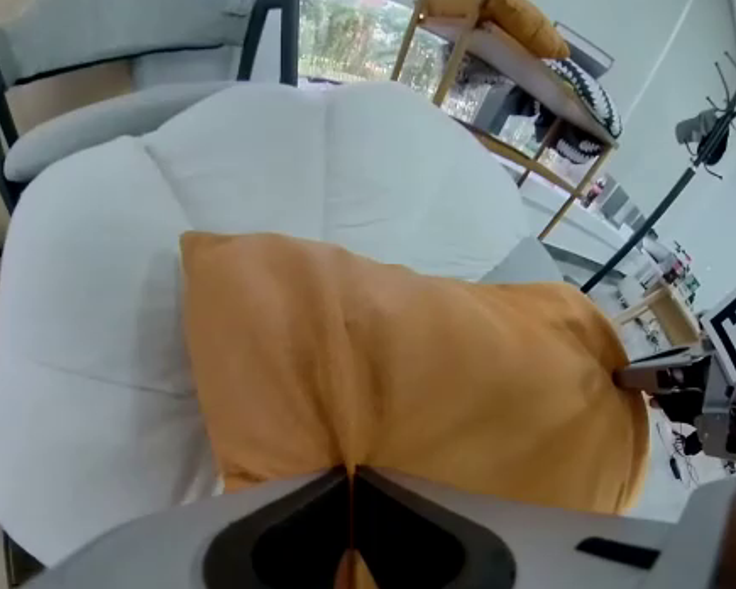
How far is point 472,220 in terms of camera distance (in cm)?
47.5

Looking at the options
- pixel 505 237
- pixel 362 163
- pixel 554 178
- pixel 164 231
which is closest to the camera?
pixel 164 231

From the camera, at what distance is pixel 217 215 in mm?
259

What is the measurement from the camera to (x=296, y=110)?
0.999 ft

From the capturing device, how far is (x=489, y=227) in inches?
19.35

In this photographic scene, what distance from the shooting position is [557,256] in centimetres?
157.1

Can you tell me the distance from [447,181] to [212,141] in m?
0.367

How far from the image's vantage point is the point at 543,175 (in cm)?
64.6

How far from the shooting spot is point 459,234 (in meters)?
0.468

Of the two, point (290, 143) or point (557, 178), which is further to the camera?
point (557, 178)

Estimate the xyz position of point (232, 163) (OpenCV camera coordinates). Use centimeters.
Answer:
(-14.7, -15.4, 25.9)

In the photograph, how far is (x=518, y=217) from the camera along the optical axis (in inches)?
20.54

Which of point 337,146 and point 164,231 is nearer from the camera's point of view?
point 164,231

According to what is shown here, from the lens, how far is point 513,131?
3.762 ft

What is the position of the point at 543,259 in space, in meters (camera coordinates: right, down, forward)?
(0.386, -0.089, 0.520)

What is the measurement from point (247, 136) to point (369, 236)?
0.224m

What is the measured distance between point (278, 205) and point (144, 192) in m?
0.159

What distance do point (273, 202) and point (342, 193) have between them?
4.41 inches

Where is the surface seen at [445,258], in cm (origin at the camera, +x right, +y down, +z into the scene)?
(14.2, -6.9, 46.8)

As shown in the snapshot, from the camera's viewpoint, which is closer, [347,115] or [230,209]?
[230,209]

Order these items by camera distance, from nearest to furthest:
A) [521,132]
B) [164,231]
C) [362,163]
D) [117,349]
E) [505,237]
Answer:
[117,349]
[164,231]
[362,163]
[505,237]
[521,132]

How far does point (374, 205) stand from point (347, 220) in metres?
0.050

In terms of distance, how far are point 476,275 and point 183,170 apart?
49.1 cm
